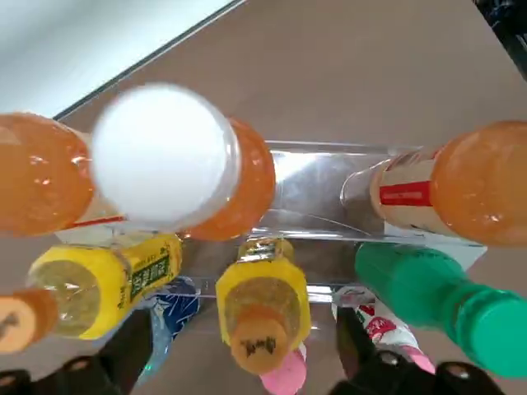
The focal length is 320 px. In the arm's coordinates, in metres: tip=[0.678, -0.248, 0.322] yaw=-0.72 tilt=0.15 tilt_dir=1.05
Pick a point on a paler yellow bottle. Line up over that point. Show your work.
Paler yellow bottle: pixel (83, 290)
Going straight down, the gripper lands at: (248, 305)
Error right in the image ≈ -0.100 m
Error up in the image ≈ 0.002 m
Image right, in the arm's axes = (cos(yaw), sin(yaw)) = (cos(-0.72), sin(-0.72)) = (0.752, -0.659)
Image up, in the arm's axes = (-sin(yaw), cos(yaw)) = (0.659, 0.752)
Move = error right × image right + error up × image up = -0.100 × (0.752, -0.659) + 0.002 × (0.659, 0.752) = (-0.074, 0.067) m
Goal = tip + move = (0.678, -0.248) + (-0.074, 0.067) = (0.604, -0.181) m
Length of the move = √((-0.074)² + 0.067²) = 0.100 m
Lined up before moving (within 0.02 m)? 0.100 ≥ 0.02, so no
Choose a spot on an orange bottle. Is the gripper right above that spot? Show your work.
Orange bottle: pixel (179, 168)
Going straight down, the gripper lands at: (248, 305)
Error right in the image ≈ -0.009 m
Error up in the image ≈ 0.061 m
Image right, in the arm's axes = (cos(yaw), sin(yaw)) = (cos(-0.72), sin(-0.72)) = (0.752, -0.659)
Image up, in the arm's axes = (-sin(yaw), cos(yaw)) = (0.659, 0.752)
Move = error right × image right + error up × image up = -0.009 × (0.752, -0.659) + 0.061 × (0.659, 0.752) = (0.033, 0.052) m
Goal = tip + move = (0.678, -0.248) + (0.033, 0.052) = (0.711, -0.196) m
Length of the move = √(0.033² + 0.052²) = 0.062 m
Lined up (within 0.02 m)? 0.062 ≥ 0.02, so no
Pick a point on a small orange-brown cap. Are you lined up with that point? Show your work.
Small orange-brown cap: pixel (28, 312)
Going straight down, the gripper lands at: (248, 305)
Error right in the image ≈ -0.110 m
Error up in the image ≈ -0.001 m
Image right, in the arm's axes = (cos(yaw), sin(yaw)) = (cos(-0.72), sin(-0.72)) = (0.752, -0.659)
Image up, in the arm's axes = (-sin(yaw), cos(yaw)) = (0.659, 0.752)
Move = error right × image right + error up × image up = -0.110 × (0.752, -0.659) + (-0.001) × (0.659, 0.752) = (-0.083, 0.072) m
Goal = tip + move = (0.678, -0.248) + (-0.083, 0.072) = (0.595, -0.176) m
Length of the move = √((-0.083)² + 0.072²) = 0.110 m
Lined up (within 0.02 m)? 0.110 ≥ 0.02, so no
